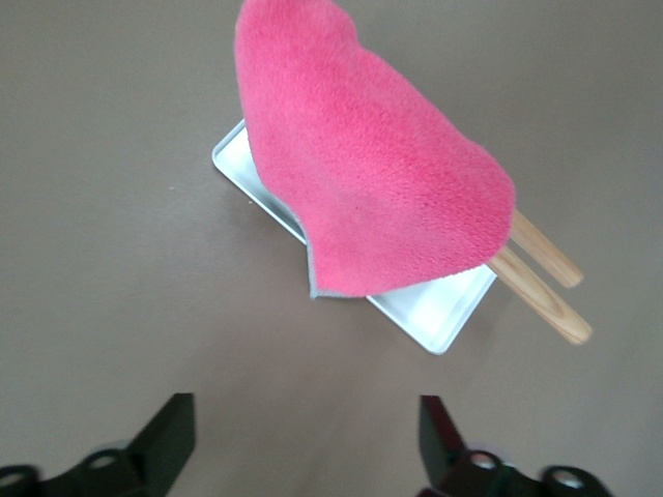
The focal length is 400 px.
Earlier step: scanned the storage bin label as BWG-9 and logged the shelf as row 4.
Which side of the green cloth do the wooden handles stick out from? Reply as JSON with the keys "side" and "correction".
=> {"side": "right", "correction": "The cloth is pink, not green."}
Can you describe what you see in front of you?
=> A fuzzy pink cloth is draped over a shallow white tray on a plain greyish-brown surface. Two light wooden handles stick out from under the cloth on the right. The dark fingers of your gripper show at the bottom of the view.
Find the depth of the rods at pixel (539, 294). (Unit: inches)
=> That's 8.2 inches.
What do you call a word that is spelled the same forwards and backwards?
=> It is called a palindrome.
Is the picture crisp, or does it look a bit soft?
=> It looks a bit soft and hazy, though the main shapes are still easy to make out.
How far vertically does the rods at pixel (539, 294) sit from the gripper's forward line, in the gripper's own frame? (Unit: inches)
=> About 1.4 inches up.
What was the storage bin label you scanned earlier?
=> BWG-9
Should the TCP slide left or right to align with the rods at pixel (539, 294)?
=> I'd say right.
